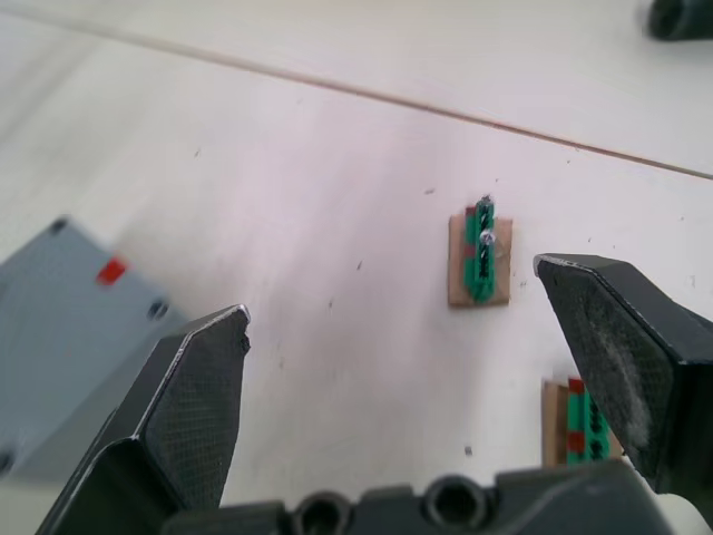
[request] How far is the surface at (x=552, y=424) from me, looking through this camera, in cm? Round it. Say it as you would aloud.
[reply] seventeen centimetres
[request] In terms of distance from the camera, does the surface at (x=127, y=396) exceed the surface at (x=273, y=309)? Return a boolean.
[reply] false
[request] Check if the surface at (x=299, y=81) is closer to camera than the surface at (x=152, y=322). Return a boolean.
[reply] false
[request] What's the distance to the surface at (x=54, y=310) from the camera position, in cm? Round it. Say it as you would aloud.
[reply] fourteen centimetres
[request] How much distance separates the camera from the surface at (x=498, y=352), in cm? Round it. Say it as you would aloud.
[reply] nineteen centimetres
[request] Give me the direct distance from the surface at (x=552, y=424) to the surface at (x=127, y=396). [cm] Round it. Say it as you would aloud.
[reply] sixteen centimetres
